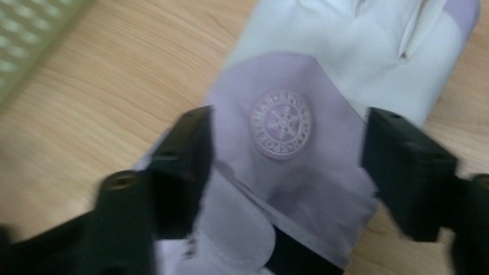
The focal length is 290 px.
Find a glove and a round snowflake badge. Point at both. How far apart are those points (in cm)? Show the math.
Glove: at (342, 50), depth ≈ 11.4 cm
Round snowflake badge: at (280, 117), depth ≈ 10.1 cm
Gap across the image ≈ 3.7 cm
Depth gap = 11.4 - 10.1 = 1.3 cm
Distance = √(gap across the image² + depth gap²) = √(3.7² + 1.3²) = 3.9 cm
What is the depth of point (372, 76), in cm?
11.0
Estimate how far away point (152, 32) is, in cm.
25.0
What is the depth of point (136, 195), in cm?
6.2
